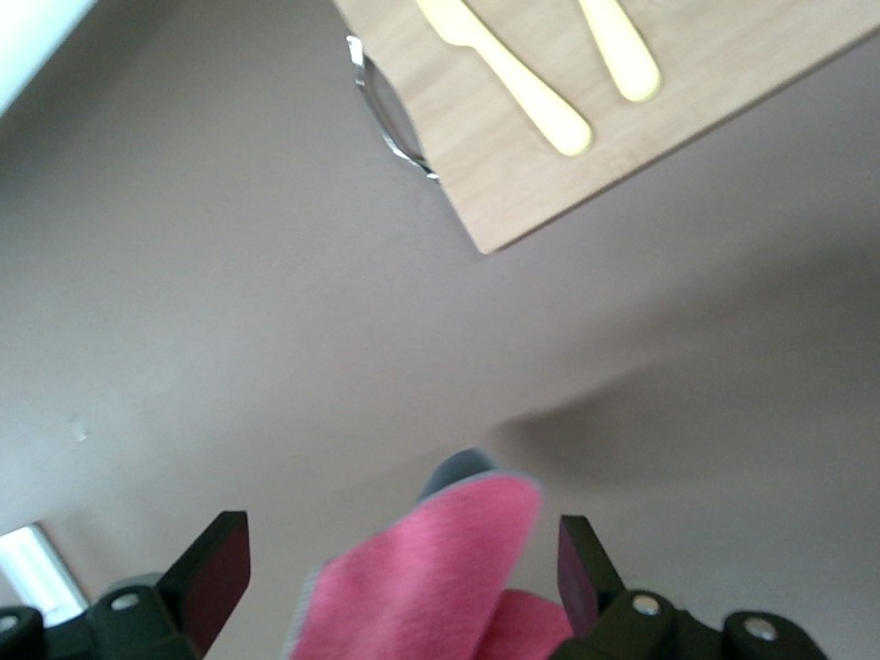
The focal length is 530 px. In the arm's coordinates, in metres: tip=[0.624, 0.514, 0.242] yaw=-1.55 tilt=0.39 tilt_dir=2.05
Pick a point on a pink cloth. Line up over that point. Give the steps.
Pink cloth: pixel (417, 591)
Spot straight below the gripper: (540, 325)
Gap right in the picture ≈ -0.008 m
Gap up in the picture ≈ -0.048 m
Picture right, in the arm's axes = (cos(yaw), sin(yaw)) = (cos(-1.55), sin(-1.55)) = (0.021, -1.000)
Picture up, in the arm's axes = (-sin(yaw), cos(yaw)) = (1.000, 0.021)
Move = gap right × picture right + gap up × picture up = -0.008 × (0.021, -1.000) + (-0.048) × (1.000, 0.021) = (-0.048, 0.007) m
Target = tip + move = (0.624, 0.514) + (-0.048, 0.007) = (0.576, 0.521) m
Distance to move = √((-0.048)² + 0.007²) = 0.049 m
Lined up to begin with (within 0.02 m)? 0.049 ≥ 0.02, so no
